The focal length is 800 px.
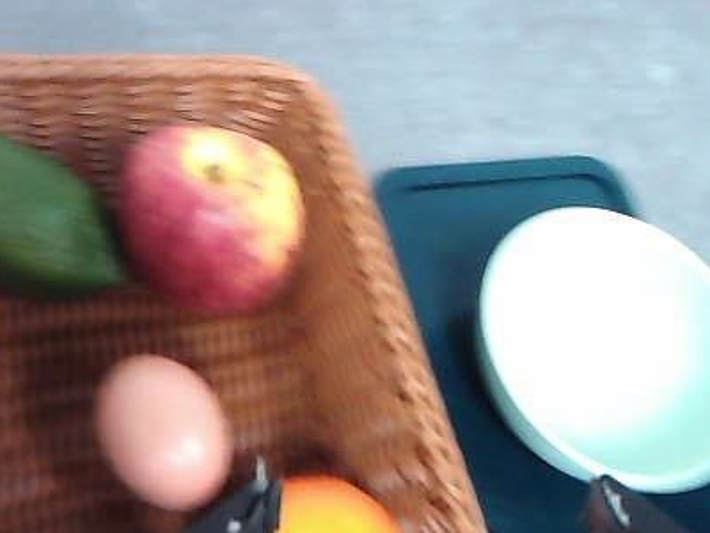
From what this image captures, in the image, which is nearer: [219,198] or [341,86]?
[219,198]

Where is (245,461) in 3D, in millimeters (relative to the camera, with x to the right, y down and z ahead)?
(-46, 83, 345)

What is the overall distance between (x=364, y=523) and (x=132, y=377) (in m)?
0.102

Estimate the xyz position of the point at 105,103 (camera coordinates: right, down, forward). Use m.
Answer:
(-0.106, -0.069, 0.365)

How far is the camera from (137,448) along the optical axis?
0.299 metres

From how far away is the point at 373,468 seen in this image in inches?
13.04

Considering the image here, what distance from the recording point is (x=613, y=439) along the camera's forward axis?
39.0 centimetres

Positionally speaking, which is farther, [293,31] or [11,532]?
[293,31]

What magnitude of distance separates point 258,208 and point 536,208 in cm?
19.8

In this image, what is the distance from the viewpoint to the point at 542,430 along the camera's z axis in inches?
13.05

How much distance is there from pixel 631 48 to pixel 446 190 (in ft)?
0.681

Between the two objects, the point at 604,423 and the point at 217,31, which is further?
the point at 217,31

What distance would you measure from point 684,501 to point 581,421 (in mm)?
67

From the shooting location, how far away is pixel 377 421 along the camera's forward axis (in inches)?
13.07

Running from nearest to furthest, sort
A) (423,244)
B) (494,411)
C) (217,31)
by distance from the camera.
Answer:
(494,411), (423,244), (217,31)

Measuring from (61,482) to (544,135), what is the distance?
12.97 inches

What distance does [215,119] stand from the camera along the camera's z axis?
38.4 cm

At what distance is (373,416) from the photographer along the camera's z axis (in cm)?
33.5

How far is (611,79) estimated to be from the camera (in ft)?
1.755

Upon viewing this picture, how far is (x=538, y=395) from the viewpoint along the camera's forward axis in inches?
15.67

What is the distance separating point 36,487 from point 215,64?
191mm

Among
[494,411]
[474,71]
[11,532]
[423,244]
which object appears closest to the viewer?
[11,532]

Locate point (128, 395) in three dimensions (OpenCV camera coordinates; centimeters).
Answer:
(-8.3, 4.8, 30.6)
